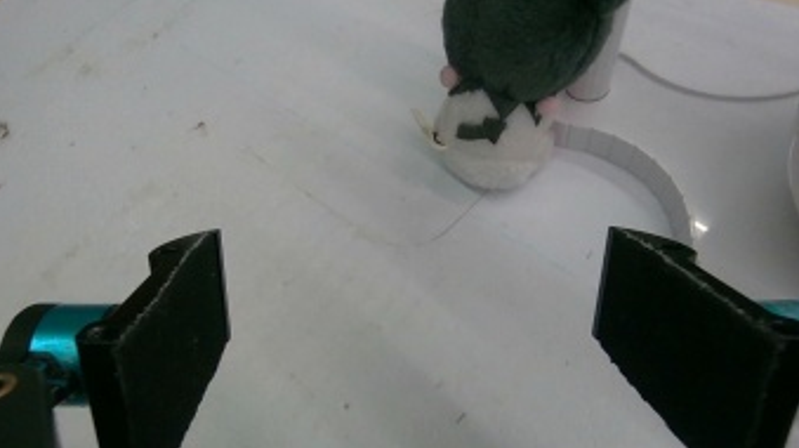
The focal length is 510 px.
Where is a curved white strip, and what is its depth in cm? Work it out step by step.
Pixel: (632, 159)
Endpoints: (570, 125), (694, 223)
Size in the image = √((694 − 570)² + (223 − 125)²) = 158 px
Physical size ≈ 6.9 cm
Depth = focal length × physical size / size in the image = 510 × 6.9 / 158 = 22.3 cm
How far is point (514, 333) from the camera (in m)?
0.206
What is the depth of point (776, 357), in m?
0.065
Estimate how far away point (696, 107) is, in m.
0.234
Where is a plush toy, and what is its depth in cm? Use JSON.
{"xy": [526, 31], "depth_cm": 17.6}
